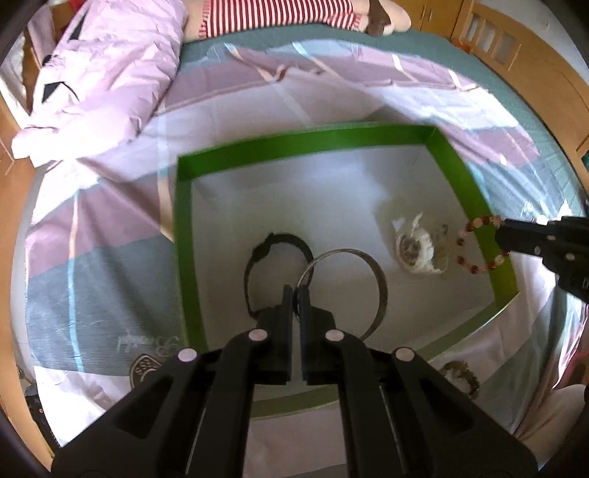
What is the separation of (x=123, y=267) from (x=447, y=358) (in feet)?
1.20

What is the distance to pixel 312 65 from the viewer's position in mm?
377

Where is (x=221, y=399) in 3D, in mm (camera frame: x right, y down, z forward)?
(-20, 45, 47)

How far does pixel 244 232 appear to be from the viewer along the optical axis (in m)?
0.22

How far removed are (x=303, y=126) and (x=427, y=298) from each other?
0.871 ft

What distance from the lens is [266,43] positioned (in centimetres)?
43.9

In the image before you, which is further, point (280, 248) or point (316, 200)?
point (316, 200)

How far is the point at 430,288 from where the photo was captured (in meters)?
0.20

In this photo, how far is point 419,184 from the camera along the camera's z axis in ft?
0.82

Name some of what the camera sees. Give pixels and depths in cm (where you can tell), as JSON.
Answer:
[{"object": "bed", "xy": [497, 121]}, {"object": "black band", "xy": [275, 253]}, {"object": "crumpled pink duvet", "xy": [111, 63]}, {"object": "green tray", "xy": [183, 235], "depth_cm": 15.4}, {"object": "metal bangle", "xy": [343, 291]}]

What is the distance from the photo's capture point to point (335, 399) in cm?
10.5

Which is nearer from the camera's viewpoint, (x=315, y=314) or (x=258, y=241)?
(x=315, y=314)

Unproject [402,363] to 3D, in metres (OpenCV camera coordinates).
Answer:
(0.036, 0.043, 0.060)

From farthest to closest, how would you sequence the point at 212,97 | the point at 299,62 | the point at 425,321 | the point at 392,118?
the point at 299,62 → the point at 212,97 → the point at 392,118 → the point at 425,321

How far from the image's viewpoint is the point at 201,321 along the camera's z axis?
0.15 metres

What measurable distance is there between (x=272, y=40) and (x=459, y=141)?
21.03 inches

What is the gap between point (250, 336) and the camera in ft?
0.25

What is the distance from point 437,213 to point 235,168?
233mm
